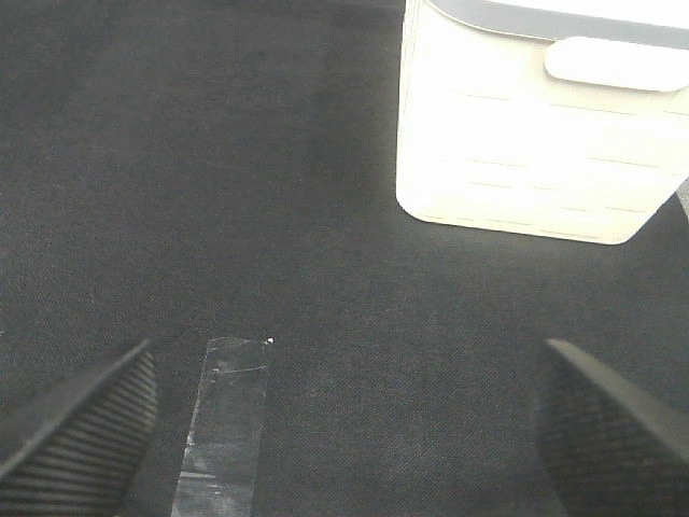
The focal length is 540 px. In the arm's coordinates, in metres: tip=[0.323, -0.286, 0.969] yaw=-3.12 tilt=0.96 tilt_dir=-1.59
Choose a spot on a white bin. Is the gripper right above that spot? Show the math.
White bin: pixel (537, 129)
Going straight down, the gripper lands: below the image
Error right in the image ≈ 0.145 m
Error up in the image ≈ 0.227 m
Image right, in the arm's axes = (cos(yaw), sin(yaw)) = (cos(-3.12), sin(-3.12)) = (-1.000, -0.022)
Image up, in the arm's axes = (-sin(yaw), cos(yaw)) = (0.022, -1.000)
Move = error right * image right + error up * image up = 0.145 * (-1.000, -0.022) + 0.227 * (0.022, -1.000) = (-0.140, -0.230) m
New position = tip + move = (0.323, -0.286) + (-0.140, -0.230) = (0.183, -0.516) m
Distance to move = sqrt((-0.140)^2 + (-0.230)^2) = 0.269 m
Lined up (within 0.02 m)? 0.269 >= 0.02, so no
